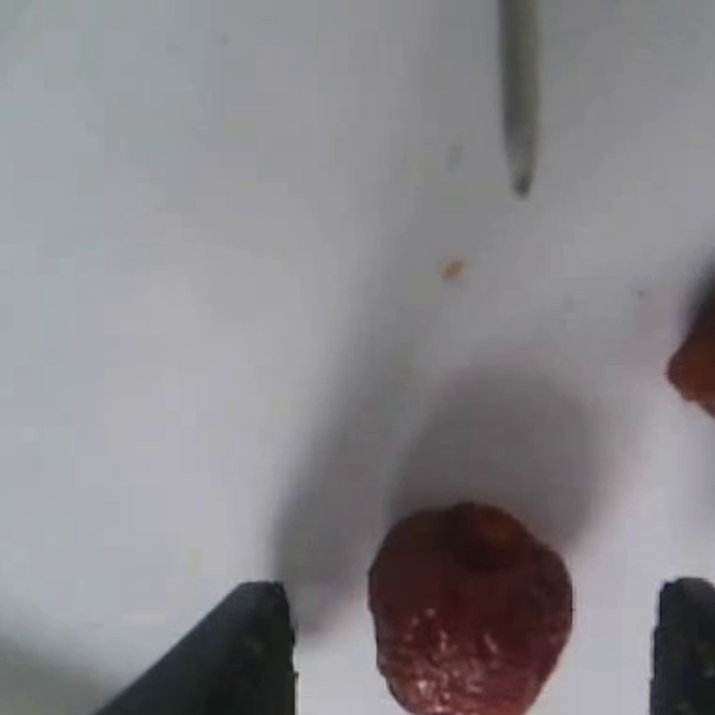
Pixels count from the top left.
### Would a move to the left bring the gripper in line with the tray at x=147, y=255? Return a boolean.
True

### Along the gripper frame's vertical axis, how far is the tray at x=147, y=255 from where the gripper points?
Up 4.9 cm

